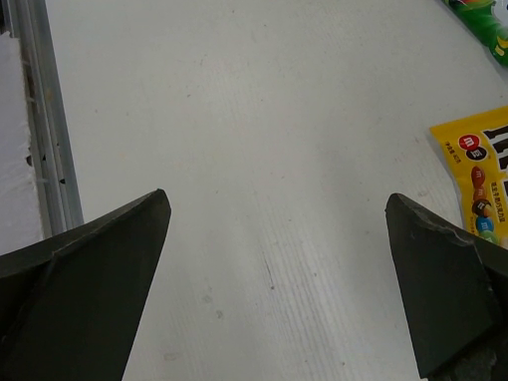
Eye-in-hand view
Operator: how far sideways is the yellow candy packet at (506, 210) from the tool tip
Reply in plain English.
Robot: To line the gripper up with the yellow candy packet at (506, 210), it needs to move 0.142 metres right.
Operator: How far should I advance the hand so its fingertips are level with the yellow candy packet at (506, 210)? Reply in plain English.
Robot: Depth-wise, along the approach, the yellow candy packet at (506, 210) lies in front of the fingers by 0.050 metres.
